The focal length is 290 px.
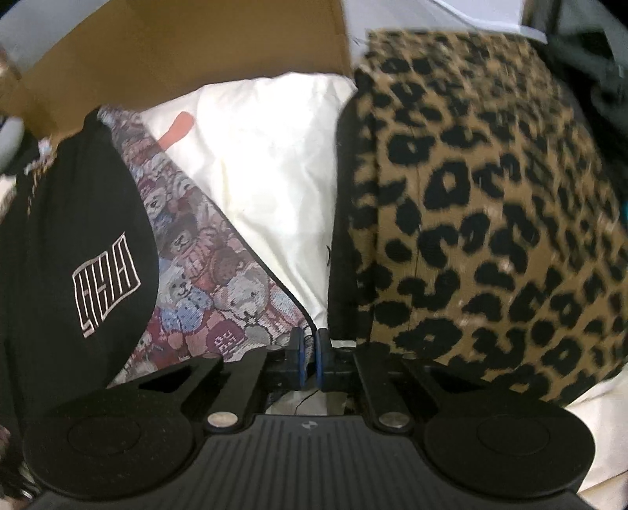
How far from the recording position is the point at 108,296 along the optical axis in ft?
0.650

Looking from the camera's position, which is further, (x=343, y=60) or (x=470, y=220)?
(x=343, y=60)

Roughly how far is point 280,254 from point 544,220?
0.165 metres

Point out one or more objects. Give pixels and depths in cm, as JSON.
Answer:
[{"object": "teddy-bear patterned cloth", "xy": [204, 266], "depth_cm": 19.3}, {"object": "leopard-print garment", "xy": [491, 219], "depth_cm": 11.6}, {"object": "black garment", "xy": [78, 243], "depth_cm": 23.8}, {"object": "brown cardboard panel", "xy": [176, 51], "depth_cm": 28.5}]

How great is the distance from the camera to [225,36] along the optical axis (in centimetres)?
25.9

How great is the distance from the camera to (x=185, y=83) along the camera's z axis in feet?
1.115

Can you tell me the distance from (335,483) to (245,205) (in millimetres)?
209

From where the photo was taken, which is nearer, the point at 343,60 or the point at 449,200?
the point at 449,200

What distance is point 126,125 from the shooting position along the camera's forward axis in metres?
0.300

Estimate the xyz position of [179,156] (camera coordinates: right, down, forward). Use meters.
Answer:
(-0.140, -0.116, 0.266)

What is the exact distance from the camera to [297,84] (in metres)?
0.270

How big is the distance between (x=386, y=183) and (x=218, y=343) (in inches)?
5.32

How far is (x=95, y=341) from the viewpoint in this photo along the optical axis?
186 millimetres

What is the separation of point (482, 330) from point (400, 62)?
0.174 metres

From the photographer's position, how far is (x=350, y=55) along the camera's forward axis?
27.0cm

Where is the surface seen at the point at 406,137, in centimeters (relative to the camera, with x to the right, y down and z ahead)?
(4.7, -6.6, 13.2)

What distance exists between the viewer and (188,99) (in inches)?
12.45

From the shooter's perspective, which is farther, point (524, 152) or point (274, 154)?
point (274, 154)
